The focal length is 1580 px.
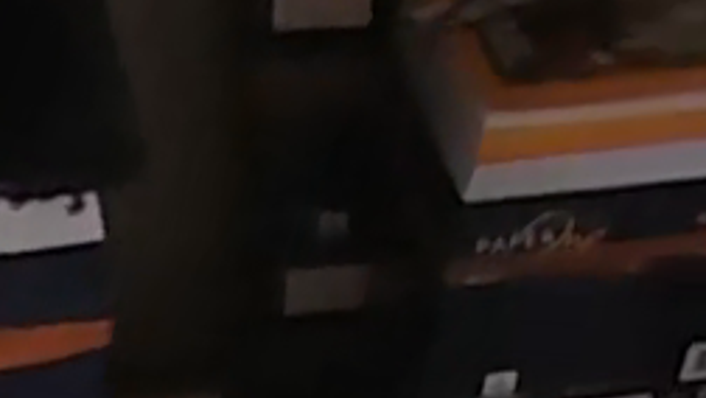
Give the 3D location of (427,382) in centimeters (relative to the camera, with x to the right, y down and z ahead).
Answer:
(7.5, 18.5, 158.6)

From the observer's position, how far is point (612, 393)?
1379 millimetres

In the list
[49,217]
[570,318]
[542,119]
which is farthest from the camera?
[570,318]

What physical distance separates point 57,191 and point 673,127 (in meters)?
0.533

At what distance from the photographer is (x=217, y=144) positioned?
1.333 meters

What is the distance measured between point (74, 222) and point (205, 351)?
0.710m

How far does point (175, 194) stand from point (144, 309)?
15.0 centimetres

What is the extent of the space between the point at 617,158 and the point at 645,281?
0.146m

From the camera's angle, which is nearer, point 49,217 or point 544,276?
point 49,217

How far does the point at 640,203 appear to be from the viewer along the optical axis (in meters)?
1.238

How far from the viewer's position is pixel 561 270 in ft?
4.125

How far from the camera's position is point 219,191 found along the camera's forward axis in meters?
1.383

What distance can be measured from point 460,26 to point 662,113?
168mm

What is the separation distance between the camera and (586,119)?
1.157 meters

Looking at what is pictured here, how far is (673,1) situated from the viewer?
1262 millimetres

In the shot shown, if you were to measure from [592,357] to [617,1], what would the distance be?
0.307 metres

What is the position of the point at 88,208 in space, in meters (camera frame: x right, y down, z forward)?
(-0.137, 0.005, 0.834)

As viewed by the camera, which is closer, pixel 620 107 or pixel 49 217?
pixel 49 217

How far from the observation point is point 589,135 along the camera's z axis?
1.165 m

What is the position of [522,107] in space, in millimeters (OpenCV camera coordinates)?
(122, -66, 1136)

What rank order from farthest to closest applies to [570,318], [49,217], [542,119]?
[570,318] > [542,119] > [49,217]

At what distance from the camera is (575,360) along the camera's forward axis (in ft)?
4.397
